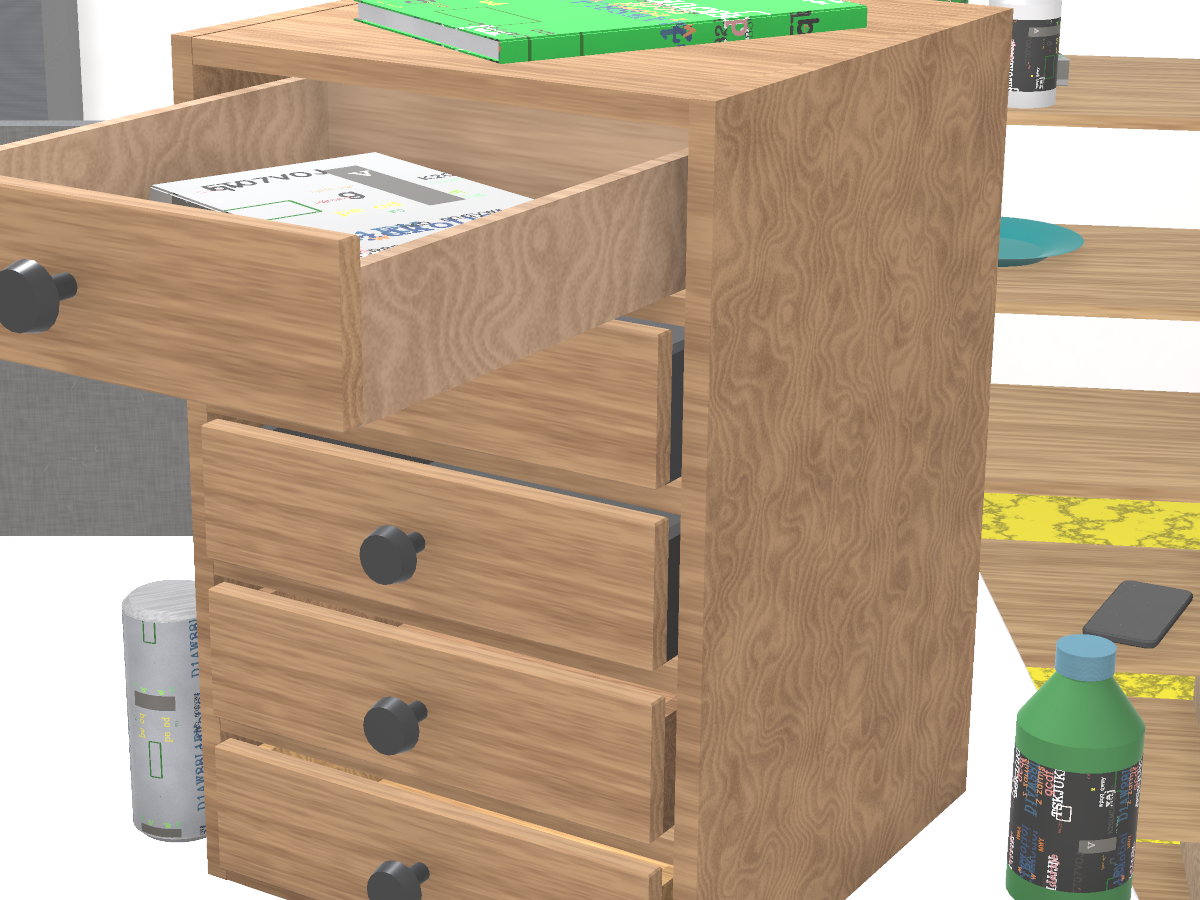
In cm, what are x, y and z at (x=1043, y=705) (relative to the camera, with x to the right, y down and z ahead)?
(22.4, 12.9, 128.0)

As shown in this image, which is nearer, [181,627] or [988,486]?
[181,627]

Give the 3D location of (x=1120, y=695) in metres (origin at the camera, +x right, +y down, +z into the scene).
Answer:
(0.262, 0.124, 1.279)

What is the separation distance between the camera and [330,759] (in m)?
1.261

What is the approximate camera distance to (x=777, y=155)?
1.099 m

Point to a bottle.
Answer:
(1076, 781)

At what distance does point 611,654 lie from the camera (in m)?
1.134

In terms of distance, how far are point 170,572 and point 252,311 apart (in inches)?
34.03

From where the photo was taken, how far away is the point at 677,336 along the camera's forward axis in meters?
1.322

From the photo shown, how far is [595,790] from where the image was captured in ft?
3.807

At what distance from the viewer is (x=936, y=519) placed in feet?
4.344

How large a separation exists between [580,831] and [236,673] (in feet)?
0.654

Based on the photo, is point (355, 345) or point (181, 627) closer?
point (355, 345)

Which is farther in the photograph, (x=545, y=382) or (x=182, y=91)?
(x=182, y=91)

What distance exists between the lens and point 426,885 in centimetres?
123.3

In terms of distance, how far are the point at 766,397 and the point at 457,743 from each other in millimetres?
225

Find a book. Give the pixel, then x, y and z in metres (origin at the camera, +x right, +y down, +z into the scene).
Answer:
[600,23], at (0.000, -0.196, 1.168)

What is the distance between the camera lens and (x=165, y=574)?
1.736 m

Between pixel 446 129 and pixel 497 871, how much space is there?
35.5 centimetres
